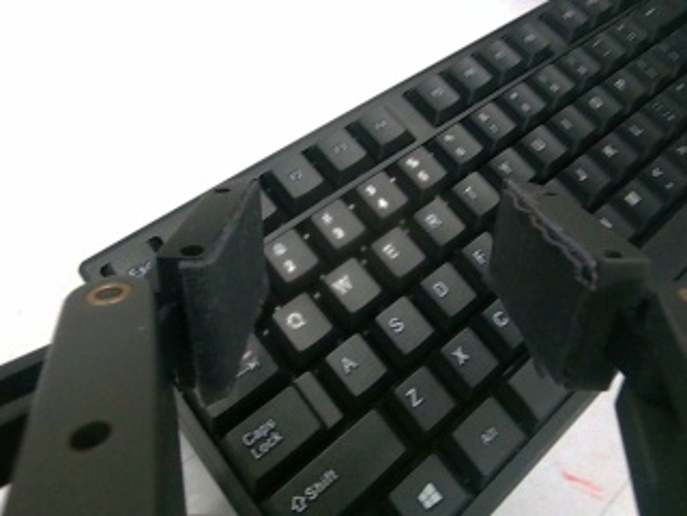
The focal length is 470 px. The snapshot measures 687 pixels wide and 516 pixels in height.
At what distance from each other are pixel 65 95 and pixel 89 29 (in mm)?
38

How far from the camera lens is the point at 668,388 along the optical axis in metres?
0.064

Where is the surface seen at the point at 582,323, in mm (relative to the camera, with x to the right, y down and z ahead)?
(40, 11, 77)

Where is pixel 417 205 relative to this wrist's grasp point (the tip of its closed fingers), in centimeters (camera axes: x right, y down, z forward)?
(2.0, -1.3, 5.3)

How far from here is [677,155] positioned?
18.2cm

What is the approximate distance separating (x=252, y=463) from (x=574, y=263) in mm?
90

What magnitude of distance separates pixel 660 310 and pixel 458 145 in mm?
110

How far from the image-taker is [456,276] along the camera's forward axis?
147 mm

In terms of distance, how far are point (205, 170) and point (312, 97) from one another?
57 mm

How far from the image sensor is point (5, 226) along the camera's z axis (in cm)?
15.6

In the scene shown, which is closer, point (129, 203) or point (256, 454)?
point (256, 454)

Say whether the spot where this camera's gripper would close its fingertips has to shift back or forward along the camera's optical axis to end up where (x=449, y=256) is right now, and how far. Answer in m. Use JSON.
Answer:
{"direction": "forward", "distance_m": 0.047}

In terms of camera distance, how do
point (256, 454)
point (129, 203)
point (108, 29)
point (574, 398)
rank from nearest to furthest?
1. point (256, 454)
2. point (574, 398)
3. point (129, 203)
4. point (108, 29)

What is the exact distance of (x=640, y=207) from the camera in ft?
0.555

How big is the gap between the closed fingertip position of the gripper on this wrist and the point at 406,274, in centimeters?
4.1

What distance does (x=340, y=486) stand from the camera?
11.9 centimetres

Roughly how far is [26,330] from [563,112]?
0.204 meters

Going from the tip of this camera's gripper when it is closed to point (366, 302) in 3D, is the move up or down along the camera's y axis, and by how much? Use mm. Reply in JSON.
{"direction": "down", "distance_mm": 18}

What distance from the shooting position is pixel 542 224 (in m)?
0.089

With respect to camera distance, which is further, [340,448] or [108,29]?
[108,29]

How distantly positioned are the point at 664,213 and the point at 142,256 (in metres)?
0.185

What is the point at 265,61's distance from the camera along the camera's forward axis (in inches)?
7.95

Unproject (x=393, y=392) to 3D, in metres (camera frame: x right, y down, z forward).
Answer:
(0.014, 0.038, 0.131)

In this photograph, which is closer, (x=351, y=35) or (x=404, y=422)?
(x=404, y=422)

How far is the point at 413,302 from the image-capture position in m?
0.145

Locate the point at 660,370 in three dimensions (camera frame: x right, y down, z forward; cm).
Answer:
(4.6, 1.6, 6.7)

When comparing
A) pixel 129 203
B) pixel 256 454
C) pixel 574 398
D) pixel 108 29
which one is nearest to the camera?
pixel 256 454
